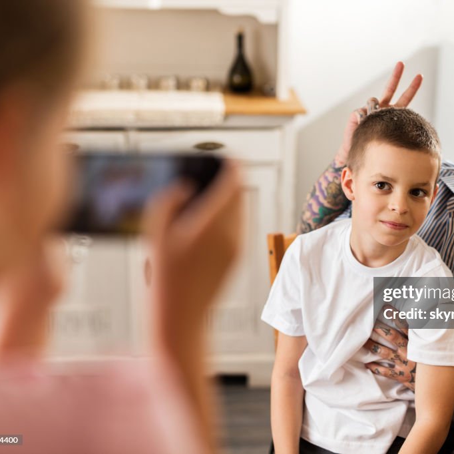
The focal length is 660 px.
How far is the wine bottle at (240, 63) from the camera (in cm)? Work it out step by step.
Edges: (240, 30), (240, 94)
Physical span ≈ 25.8 cm
Span in the image = 94 - 30 = 64 px
Distance = focal length · physical span / span in the image = 660 · 25.8 / 64 = 266.1 cm
